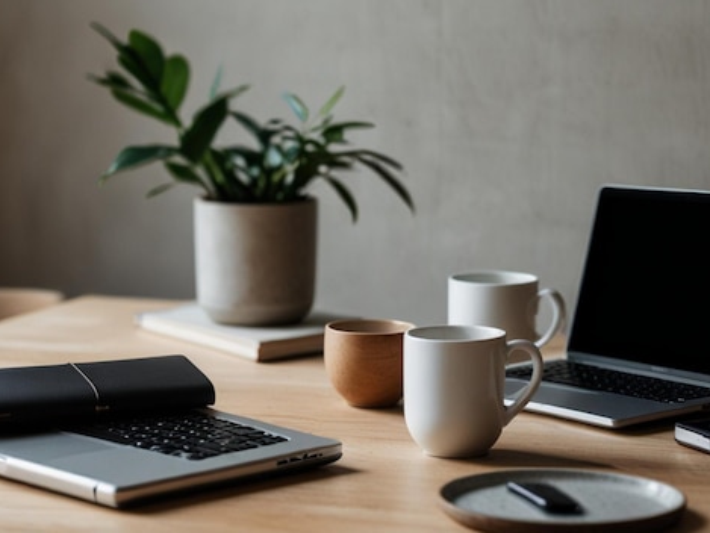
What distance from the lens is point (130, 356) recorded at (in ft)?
5.28

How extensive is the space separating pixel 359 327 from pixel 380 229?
1054mm

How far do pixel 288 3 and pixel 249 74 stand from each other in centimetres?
16

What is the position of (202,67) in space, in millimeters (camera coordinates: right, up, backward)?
(-304, 396, -2486)

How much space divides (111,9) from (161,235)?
467mm

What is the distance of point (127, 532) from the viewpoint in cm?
94

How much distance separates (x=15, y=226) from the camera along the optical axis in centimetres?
265

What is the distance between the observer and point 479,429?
3.67 ft

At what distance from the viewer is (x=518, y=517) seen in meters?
0.94

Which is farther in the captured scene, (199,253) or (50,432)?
(199,253)

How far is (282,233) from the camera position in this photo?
5.57 ft

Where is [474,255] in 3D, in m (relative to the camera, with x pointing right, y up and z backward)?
(0.22, 0.02, -2.36)

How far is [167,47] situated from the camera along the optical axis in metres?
2.50

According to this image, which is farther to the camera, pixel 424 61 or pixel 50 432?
pixel 424 61

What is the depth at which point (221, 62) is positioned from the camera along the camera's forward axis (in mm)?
2452

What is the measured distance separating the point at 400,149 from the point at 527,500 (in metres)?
1.45

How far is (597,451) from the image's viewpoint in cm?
117

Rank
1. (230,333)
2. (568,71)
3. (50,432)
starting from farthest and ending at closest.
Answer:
(568,71) > (230,333) > (50,432)

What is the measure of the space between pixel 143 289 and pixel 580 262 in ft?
2.98

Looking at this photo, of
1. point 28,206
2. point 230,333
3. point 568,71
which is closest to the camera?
point 230,333

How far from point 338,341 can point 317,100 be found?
1.16m

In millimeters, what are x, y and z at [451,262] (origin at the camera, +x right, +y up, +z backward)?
(184, 7, -2382)

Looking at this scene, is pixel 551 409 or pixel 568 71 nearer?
pixel 551 409
